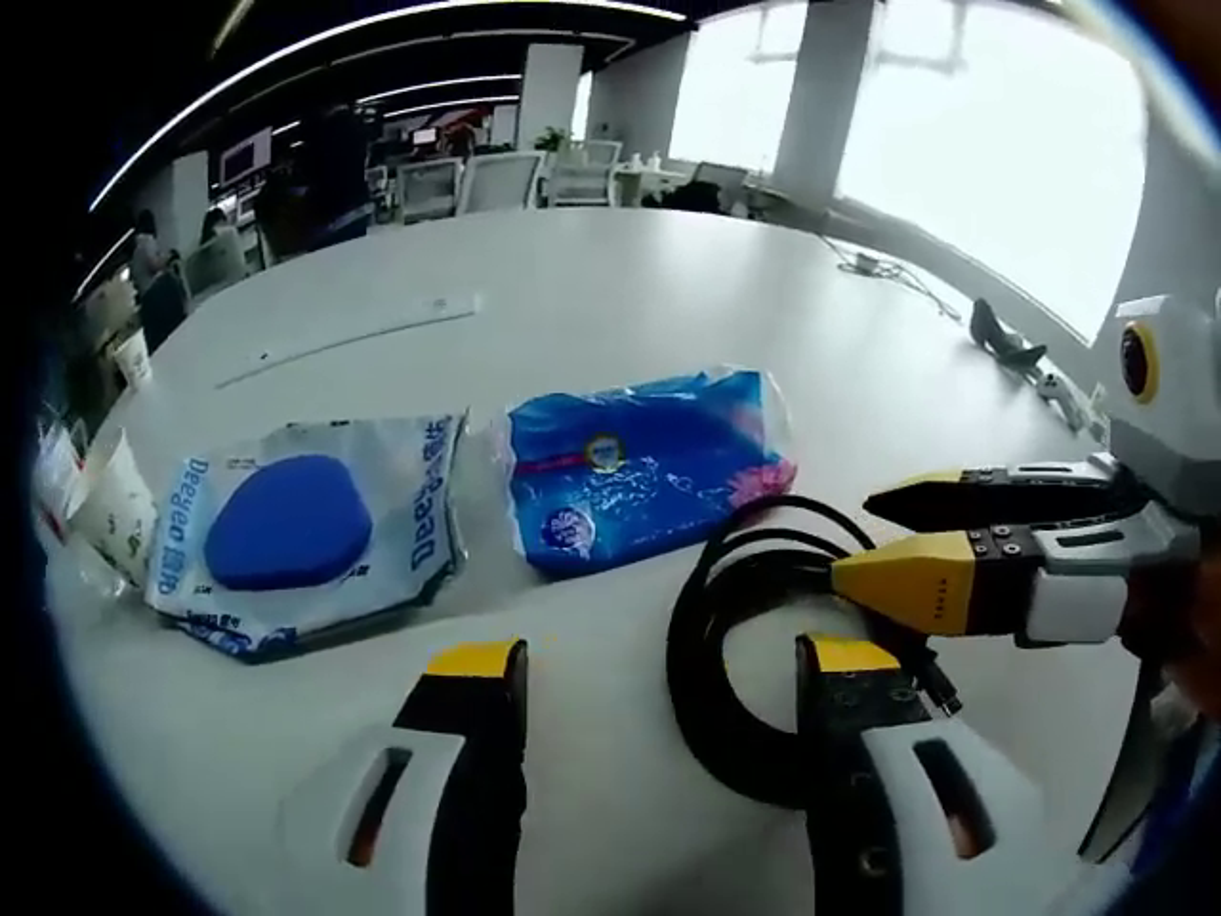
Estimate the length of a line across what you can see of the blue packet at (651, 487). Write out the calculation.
True size ≈ 7.8 cm
Opposite edges: (634, 386), (663, 552)
Size in the image = √((663 - 634)² + (552 - 386)²) = 169 px
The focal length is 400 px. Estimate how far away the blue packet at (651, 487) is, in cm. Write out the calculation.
Distance from the camera = focal length × true size / size in the image = 400 × 7.8 / 169 = 18.5 cm
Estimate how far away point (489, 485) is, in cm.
18.2
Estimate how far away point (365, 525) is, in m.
0.142
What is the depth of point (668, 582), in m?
0.158
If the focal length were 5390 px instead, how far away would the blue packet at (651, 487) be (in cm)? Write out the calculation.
Distance from the camera = focal length × true size / size in the image = 5390 × 7.8 / 169 = 248.8 cm
